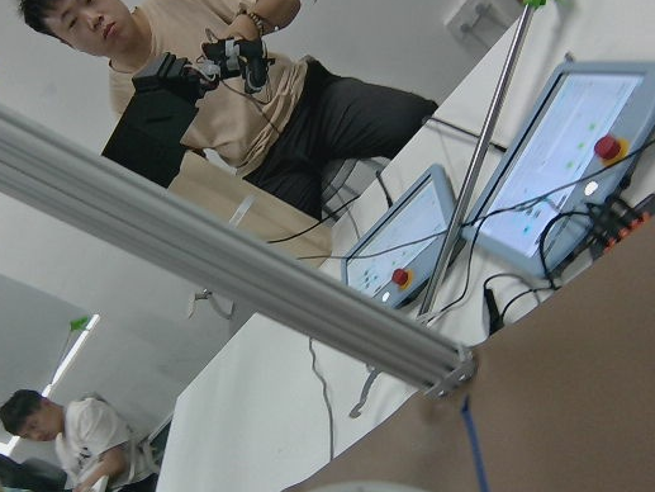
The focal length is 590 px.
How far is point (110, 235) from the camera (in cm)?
51.4
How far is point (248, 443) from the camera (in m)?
1.26
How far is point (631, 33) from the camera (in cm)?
82.1
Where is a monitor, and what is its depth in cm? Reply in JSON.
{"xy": [593, 102], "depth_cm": 77.8}
